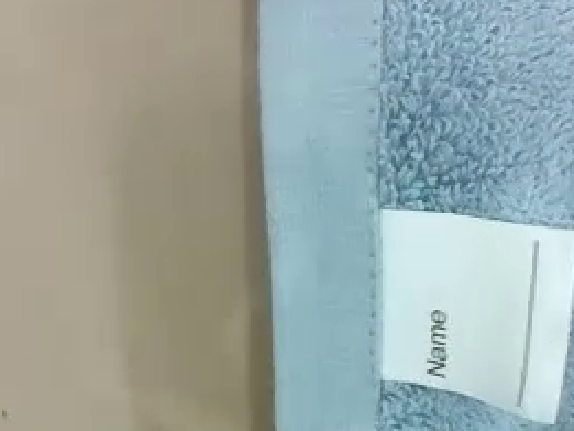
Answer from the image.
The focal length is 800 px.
Prompt: Find the true width of the white label. Report lengths in cm. Leave out the unit.
Response: 3.4

Prompt: How far does the white label lie from the point of view of this shot (cm)? Leave out the unit.
Response: 13.5

